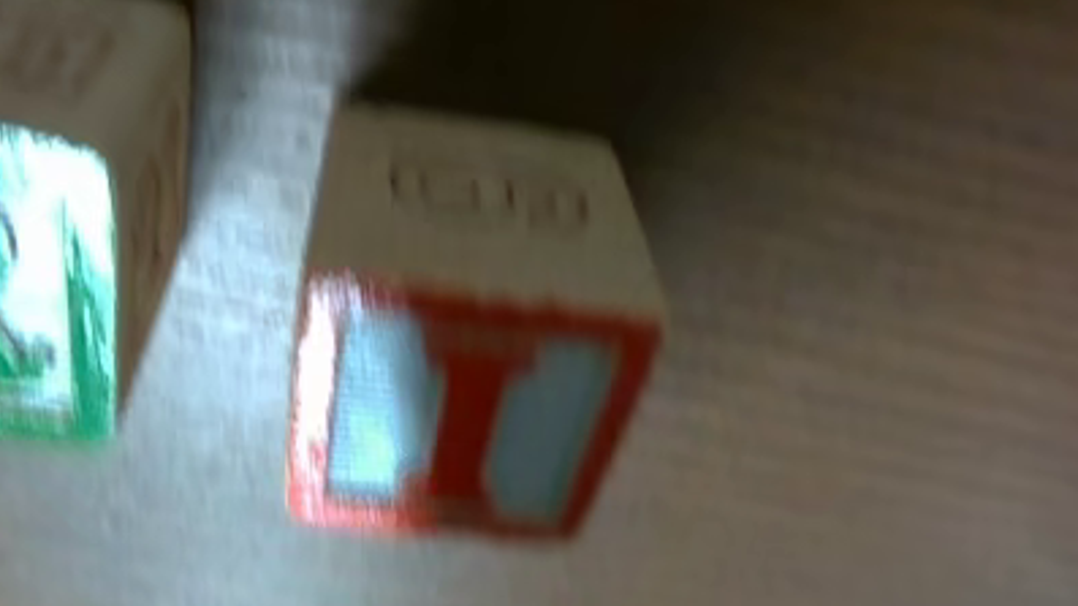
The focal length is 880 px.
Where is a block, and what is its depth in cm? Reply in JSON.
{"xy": [481, 308], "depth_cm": 6.8}
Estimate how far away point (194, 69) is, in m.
0.086
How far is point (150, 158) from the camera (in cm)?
7.2
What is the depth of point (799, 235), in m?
0.099
